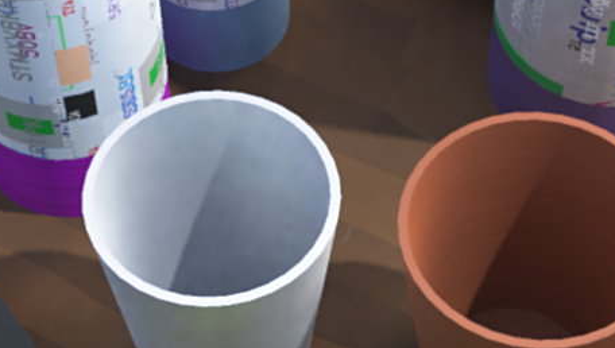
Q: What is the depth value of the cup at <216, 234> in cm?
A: Approx. 70.9 centimetres.
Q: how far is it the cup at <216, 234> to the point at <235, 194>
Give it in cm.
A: Approx. 2.4 centimetres.
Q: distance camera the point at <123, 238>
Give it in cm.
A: Approx. 67.2 centimetres.
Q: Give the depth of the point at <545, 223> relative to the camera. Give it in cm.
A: Approx. 69.4 centimetres.
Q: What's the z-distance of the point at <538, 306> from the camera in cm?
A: Approx. 72.9 centimetres.
